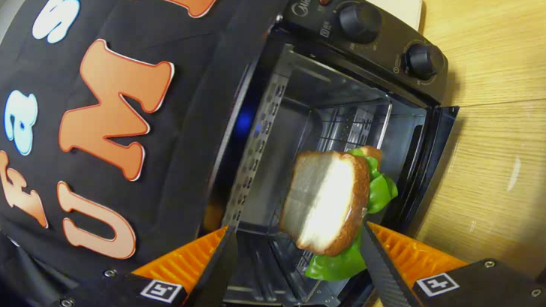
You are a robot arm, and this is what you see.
[request] is the camera less than 25 cm away from pixel [396, 214]
Yes or no?
[reply] yes
[request] What is the distance between the camera and pixel [179, 106]? (in cm)
[reply] Its depth is about 57.8 cm.
[request] checking depth order, pixel [195, 277] or pixel [255, 294] nearer the camera?
[reply] Pixel [195, 277] is closest.
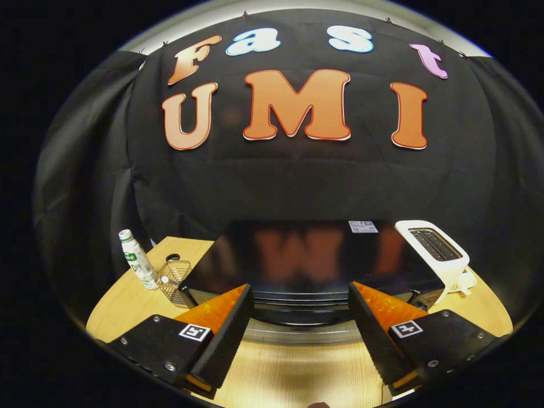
[request] is the camera less than 24 cm away from pixel [346, 94]
Yes or no?
[reply] no
[request] What is the distance between the camera and pixel [438, 217]? (in cm)
[reply] Its depth is about 52.0 cm.
[request] checking depth order, pixel [398, 283] or pixel [318, 187] nearer the camera?
[reply] Pixel [398, 283] is closest.
